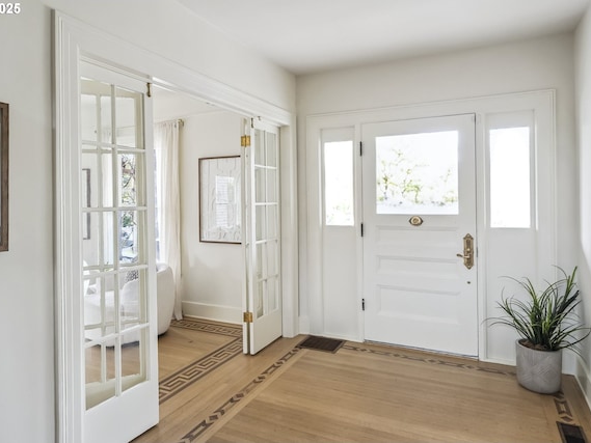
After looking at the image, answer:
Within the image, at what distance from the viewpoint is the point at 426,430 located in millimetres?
2322

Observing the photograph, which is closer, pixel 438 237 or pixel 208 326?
pixel 438 237

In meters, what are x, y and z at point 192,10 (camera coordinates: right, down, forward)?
(-0.69, -1.42, 2.66)

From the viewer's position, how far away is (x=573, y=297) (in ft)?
9.12

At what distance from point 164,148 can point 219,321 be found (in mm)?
2201

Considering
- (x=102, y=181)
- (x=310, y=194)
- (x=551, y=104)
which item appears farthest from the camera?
(x=310, y=194)

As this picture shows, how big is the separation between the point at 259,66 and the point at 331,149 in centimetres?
106

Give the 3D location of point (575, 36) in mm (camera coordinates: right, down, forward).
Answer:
(2138, -1409, 2925)

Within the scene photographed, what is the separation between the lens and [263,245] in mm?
3823

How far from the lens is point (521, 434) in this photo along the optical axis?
2.25 meters

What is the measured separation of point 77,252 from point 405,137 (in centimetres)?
281

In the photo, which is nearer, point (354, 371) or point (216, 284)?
point (354, 371)

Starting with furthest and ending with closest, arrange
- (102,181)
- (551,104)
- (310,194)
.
(310,194), (551,104), (102,181)

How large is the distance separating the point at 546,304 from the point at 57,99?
3.54 metres

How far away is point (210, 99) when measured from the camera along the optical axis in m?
2.93

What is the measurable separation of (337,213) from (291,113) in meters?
1.12

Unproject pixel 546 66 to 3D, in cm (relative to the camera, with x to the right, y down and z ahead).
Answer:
(200, -123, 307)

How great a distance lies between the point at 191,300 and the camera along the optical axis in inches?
192

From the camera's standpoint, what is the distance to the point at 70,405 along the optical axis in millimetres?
1916

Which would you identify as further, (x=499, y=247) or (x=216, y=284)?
(x=216, y=284)

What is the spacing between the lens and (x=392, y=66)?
3.61 metres

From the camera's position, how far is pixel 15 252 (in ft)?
5.67

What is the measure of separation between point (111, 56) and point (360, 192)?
2392 millimetres
